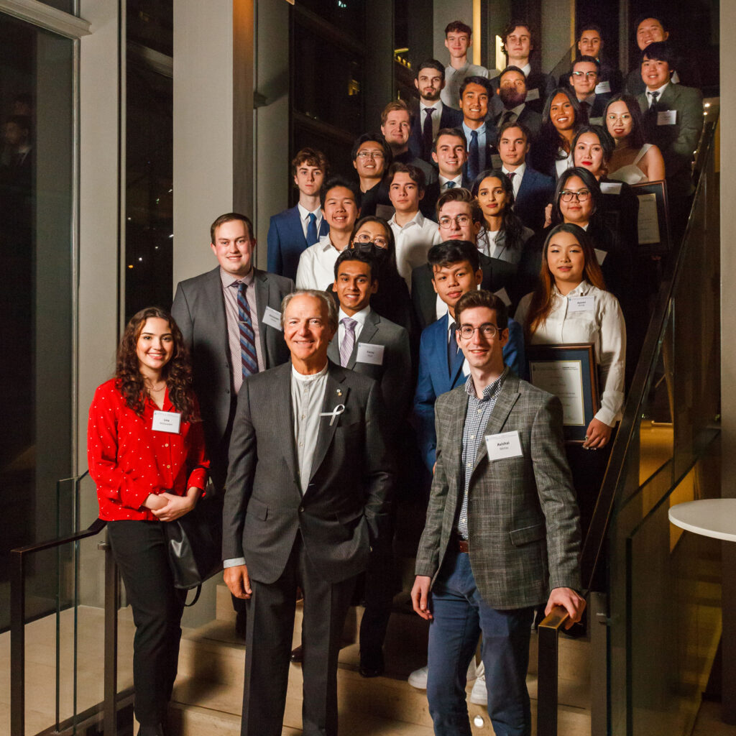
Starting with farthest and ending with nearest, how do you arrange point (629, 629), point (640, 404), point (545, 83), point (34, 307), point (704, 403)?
point (545, 83)
point (34, 307)
point (704, 403)
point (640, 404)
point (629, 629)

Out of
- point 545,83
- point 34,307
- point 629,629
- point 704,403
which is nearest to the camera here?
point 629,629

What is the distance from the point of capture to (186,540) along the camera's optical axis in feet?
9.75

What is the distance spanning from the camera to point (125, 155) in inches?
187

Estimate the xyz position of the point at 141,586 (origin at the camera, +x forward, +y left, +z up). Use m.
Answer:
(2.95, 0.86, -0.84)

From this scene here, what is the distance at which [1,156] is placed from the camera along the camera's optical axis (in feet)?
13.9

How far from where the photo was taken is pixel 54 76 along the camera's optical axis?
15.1 ft

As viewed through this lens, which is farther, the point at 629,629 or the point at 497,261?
the point at 497,261

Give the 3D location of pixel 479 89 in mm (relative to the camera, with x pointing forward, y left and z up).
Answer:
(4926, -714, 1778)

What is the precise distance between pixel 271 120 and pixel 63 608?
4.30 metres

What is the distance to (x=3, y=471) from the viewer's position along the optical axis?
4.29 m

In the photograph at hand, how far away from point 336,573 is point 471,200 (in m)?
1.96

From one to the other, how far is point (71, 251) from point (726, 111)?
3.71 meters

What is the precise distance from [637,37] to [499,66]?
1804 millimetres

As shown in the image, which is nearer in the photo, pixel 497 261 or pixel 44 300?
pixel 497 261

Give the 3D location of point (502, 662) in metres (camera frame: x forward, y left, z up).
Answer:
(2.35, -0.41, -0.90)

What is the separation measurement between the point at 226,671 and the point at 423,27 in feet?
21.0

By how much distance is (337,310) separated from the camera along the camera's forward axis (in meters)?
2.81

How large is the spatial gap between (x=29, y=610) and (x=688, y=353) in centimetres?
321

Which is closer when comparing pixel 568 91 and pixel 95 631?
pixel 95 631

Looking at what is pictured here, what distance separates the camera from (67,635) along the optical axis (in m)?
3.19

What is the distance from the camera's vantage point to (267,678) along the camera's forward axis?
9.03ft

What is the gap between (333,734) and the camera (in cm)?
278
